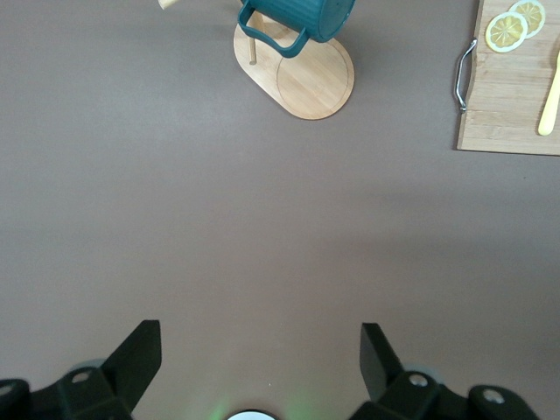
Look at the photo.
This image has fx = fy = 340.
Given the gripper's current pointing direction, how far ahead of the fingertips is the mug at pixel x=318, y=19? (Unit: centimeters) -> About 16.5 cm, forward only.
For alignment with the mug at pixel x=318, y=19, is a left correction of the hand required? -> No.
